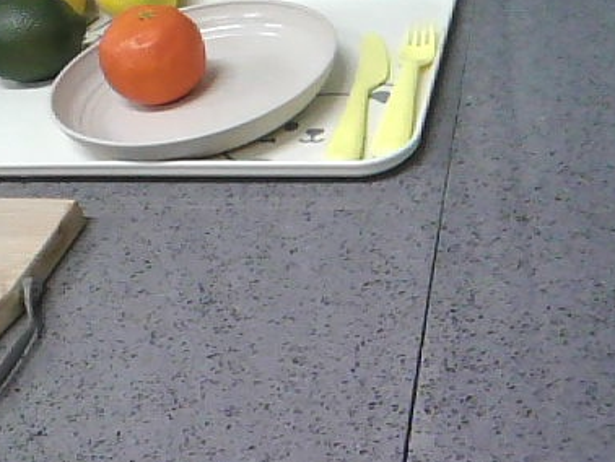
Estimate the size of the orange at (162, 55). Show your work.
Actual span ≈ 6.8 cm
Opposite edges: (100, 55), (204, 55)
Span in pixels = 204 - 100 = 104 px
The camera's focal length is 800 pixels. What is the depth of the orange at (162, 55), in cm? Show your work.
Depth = focal length · actual span / span in pixels = 800 · 6.8 / 104 = 52.3 cm
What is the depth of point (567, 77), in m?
0.51
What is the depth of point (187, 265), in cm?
43.4
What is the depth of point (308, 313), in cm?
39.1
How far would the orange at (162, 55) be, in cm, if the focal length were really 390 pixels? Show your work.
Depth = focal length · actual span / span in pixels = 390 · 6.8 / 104 = 25.5 cm
